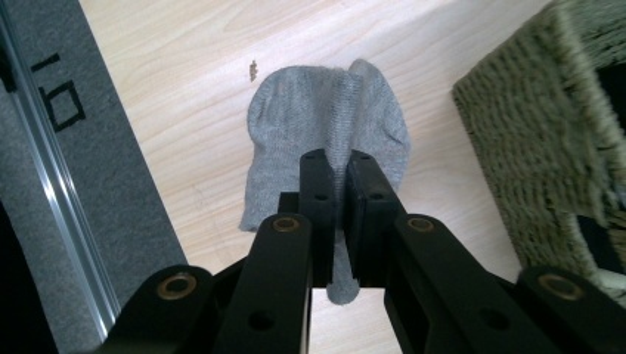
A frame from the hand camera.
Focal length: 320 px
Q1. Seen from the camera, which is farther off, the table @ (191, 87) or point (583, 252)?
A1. the table @ (191, 87)

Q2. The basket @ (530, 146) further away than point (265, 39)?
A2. No

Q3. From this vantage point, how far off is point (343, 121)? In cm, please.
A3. 11.0 centimetres or so.

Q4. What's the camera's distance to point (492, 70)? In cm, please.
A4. It's roughly 17.0 centimetres from the lens.

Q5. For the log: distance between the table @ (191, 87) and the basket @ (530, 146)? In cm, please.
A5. It's about 23.5 centimetres.

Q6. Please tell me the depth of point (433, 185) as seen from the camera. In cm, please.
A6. Approximately 23.8 centimetres.

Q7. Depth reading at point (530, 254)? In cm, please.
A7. 21.4 centimetres, roughly.

